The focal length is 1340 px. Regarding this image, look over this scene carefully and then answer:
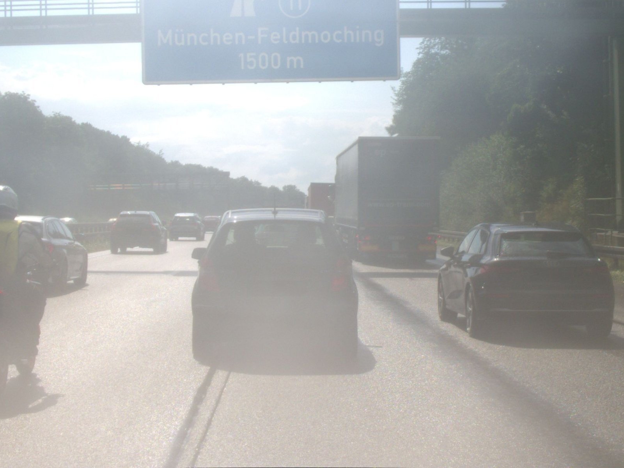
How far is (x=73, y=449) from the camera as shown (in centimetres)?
859

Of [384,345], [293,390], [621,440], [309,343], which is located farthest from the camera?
[384,345]

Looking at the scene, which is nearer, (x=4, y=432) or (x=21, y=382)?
(x=4, y=432)

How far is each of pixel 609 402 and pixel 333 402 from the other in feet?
7.38

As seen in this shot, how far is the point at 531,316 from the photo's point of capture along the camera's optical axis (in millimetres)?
15753

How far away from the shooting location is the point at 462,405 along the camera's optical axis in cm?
1070

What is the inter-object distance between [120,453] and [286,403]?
2416 millimetres

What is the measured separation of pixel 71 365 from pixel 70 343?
2324 mm

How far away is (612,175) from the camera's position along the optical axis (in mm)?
51115

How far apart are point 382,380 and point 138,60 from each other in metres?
30.5

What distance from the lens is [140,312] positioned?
2043 centimetres

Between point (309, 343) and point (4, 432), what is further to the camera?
point (309, 343)

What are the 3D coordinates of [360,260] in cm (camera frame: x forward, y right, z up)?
(1357, 49, -26)

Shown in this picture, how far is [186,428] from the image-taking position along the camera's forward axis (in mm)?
9529

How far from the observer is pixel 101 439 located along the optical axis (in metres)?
8.94

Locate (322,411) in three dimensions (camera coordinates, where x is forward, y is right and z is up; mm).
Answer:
(10503, 85, -1385)

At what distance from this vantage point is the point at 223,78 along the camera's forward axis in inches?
1630

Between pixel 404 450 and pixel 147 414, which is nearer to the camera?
pixel 404 450

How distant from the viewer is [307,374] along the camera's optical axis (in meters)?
13.0

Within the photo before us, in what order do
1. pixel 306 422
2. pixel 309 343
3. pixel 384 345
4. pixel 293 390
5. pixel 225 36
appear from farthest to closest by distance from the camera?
pixel 225 36, pixel 384 345, pixel 309 343, pixel 293 390, pixel 306 422

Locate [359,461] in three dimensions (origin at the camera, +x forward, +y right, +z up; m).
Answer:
(8.33, 0.30, -1.41)

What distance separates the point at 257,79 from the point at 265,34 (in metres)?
1.39

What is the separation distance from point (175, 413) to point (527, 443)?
2781 millimetres
